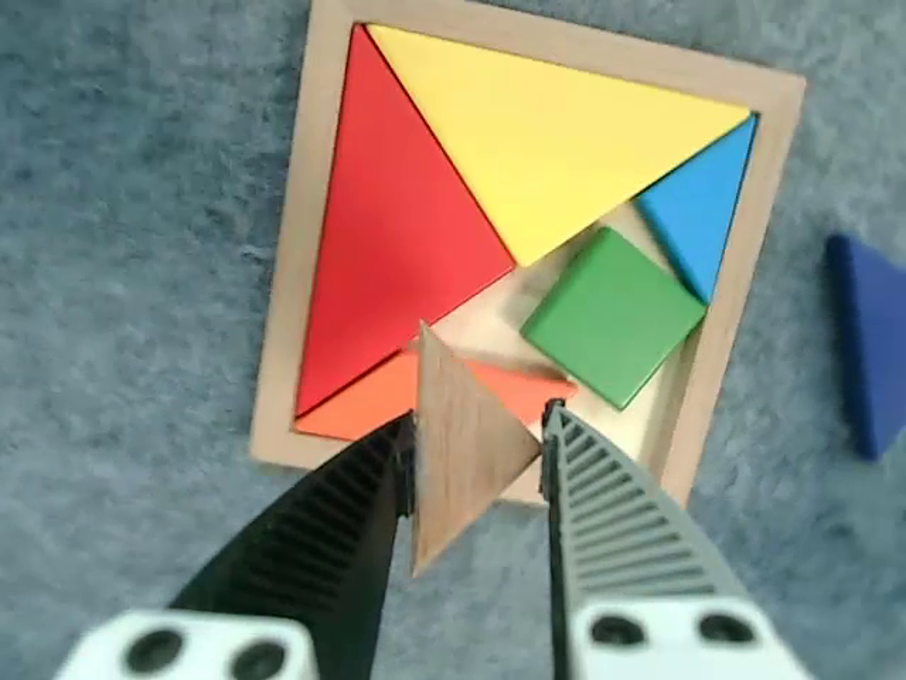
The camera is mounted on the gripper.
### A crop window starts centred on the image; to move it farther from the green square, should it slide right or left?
left

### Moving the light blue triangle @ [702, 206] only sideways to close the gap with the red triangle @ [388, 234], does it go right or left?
left

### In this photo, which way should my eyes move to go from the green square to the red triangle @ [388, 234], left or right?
left

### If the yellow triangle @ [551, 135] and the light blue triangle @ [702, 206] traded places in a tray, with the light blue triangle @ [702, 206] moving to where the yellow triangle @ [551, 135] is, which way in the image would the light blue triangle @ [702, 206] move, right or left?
left

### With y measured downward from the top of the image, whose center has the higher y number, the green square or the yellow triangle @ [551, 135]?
the green square

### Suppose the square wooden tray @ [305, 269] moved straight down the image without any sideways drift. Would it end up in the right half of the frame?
no

